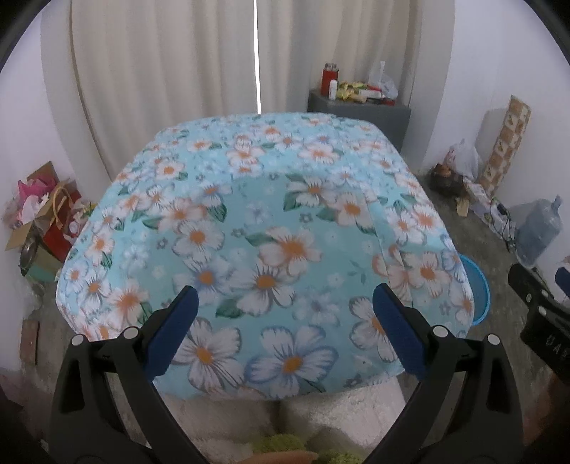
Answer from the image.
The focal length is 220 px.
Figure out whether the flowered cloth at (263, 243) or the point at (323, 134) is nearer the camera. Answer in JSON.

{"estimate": "flowered cloth at (263, 243)"}

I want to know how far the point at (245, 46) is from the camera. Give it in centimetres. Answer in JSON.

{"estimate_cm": 79.3}

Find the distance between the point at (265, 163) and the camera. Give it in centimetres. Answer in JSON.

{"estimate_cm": 35.7}

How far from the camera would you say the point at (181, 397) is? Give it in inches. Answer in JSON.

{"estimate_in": 5.2}

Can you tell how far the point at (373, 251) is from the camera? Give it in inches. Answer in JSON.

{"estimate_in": 9.4}

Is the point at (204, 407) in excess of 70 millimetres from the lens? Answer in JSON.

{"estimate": true}

